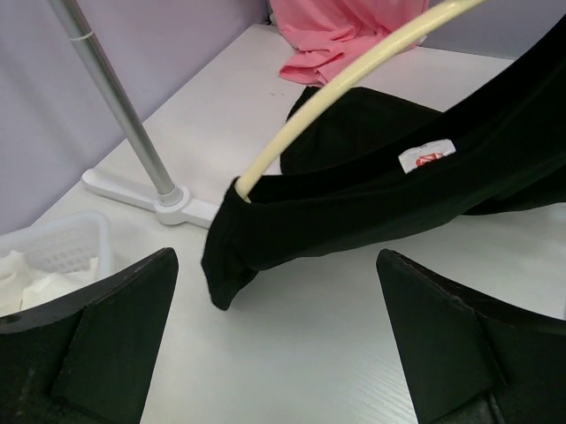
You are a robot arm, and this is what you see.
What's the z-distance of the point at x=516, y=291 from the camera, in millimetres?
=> 366
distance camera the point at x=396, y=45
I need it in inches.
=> 6.0
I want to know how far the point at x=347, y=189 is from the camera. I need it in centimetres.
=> 21.2
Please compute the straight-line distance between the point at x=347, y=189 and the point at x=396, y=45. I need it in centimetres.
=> 8.5
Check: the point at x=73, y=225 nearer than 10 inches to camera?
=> Nope
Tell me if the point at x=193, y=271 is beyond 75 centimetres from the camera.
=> Nope
